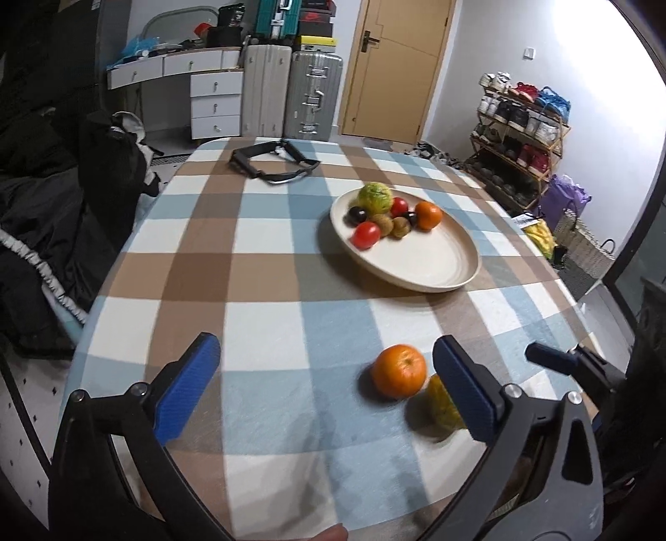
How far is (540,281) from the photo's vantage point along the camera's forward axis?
12.70 inches

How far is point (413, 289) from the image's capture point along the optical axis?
24.2 cm

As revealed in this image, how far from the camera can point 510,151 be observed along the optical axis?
50.21 inches

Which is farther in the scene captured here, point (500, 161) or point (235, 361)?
point (500, 161)

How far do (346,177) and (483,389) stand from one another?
0.420 metres

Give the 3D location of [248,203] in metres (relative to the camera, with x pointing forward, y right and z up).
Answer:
(0.333, -0.107, 0.079)

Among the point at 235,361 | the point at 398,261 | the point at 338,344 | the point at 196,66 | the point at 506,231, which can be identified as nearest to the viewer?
the point at 235,361

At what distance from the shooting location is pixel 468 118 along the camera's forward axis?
1855 millimetres

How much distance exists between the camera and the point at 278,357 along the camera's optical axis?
0.610 feet

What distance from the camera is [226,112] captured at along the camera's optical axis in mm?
1425

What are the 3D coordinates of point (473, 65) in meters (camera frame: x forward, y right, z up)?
(1.583, 1.401, 1.856)

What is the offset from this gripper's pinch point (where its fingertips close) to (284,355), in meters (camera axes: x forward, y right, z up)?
(0.057, -0.032, -0.038)

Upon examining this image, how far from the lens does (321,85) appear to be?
144.7cm

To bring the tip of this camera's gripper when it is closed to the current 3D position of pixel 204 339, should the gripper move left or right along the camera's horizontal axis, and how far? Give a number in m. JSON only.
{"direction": "left", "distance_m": 0.053}

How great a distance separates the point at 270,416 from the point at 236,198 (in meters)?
0.284

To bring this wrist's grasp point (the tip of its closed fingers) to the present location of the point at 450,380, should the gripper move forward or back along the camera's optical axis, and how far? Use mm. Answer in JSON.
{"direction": "back", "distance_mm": 42}

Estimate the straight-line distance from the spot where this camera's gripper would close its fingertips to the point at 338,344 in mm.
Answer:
80

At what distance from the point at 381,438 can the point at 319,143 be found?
0.588 meters

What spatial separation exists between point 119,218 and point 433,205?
672 millimetres

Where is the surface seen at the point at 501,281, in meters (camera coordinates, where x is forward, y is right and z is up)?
(0.301, 0.248, -0.029)

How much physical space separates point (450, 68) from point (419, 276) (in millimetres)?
2861

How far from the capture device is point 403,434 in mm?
151

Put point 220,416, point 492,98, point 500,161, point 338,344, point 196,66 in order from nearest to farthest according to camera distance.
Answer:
point 220,416, point 338,344, point 196,66, point 492,98, point 500,161

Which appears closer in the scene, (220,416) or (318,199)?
(220,416)

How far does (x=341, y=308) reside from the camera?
23.1 cm

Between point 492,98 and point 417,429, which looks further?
point 492,98

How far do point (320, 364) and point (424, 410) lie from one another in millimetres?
93
